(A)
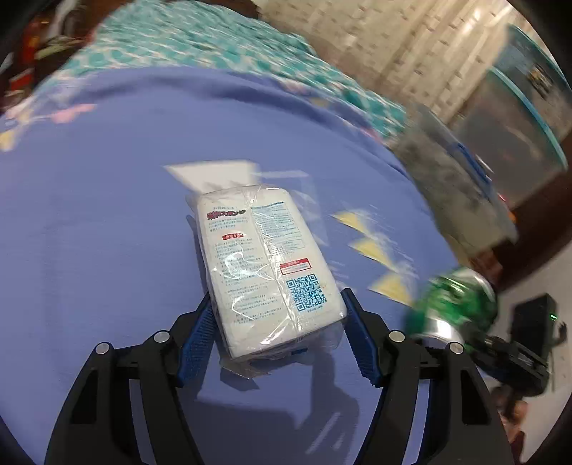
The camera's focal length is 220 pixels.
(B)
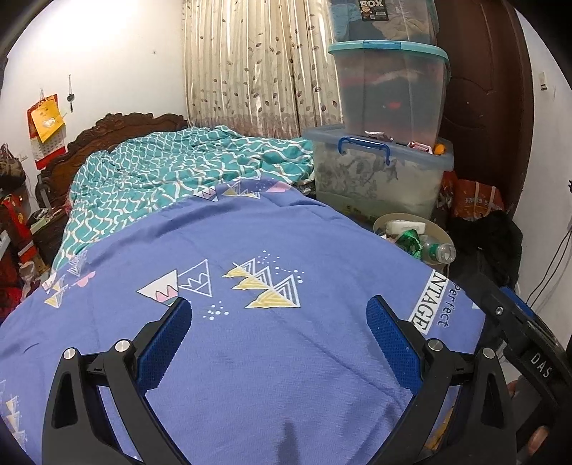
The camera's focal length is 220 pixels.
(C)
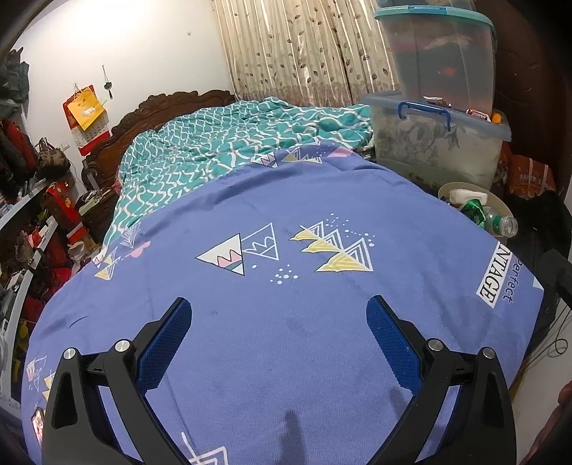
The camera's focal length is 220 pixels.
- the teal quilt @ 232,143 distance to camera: 100.5 centimeters
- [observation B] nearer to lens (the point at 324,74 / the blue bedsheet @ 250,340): the blue bedsheet @ 250,340
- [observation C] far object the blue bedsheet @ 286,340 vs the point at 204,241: the point at 204,241
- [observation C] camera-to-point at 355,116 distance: 77.9 centimeters
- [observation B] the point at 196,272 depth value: 37.8 centimeters
